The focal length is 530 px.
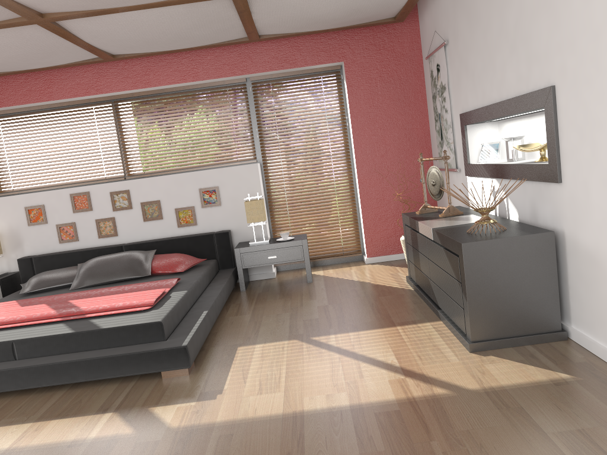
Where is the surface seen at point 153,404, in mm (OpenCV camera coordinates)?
(-784, 927, 2754)

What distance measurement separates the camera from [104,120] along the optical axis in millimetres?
5571

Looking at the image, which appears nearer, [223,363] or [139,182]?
[223,363]

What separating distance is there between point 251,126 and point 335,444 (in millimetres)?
4046

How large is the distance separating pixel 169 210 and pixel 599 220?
403cm

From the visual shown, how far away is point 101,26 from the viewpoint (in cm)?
397

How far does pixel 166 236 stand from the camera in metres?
5.44

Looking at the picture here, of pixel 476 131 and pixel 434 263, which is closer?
pixel 434 263

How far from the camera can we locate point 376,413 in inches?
92.4

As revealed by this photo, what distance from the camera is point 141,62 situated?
5325mm

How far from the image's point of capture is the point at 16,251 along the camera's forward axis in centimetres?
545

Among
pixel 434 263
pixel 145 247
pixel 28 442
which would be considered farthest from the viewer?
pixel 145 247

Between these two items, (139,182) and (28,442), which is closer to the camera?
(28,442)

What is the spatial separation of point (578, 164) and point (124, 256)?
147 inches

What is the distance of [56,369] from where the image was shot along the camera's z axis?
10.0 ft

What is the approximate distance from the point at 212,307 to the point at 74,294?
119 centimetres

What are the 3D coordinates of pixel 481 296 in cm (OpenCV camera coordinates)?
(97, 38, 286)

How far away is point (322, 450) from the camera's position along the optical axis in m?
2.10

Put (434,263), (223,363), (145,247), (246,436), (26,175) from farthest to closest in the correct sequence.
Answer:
(26,175) → (145,247) → (434,263) → (223,363) → (246,436)

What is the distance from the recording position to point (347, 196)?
567 centimetres

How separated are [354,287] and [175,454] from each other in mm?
2666

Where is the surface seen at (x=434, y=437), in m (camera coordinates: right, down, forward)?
(0.52, 0.84, 2.09)

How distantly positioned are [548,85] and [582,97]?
0.35 meters
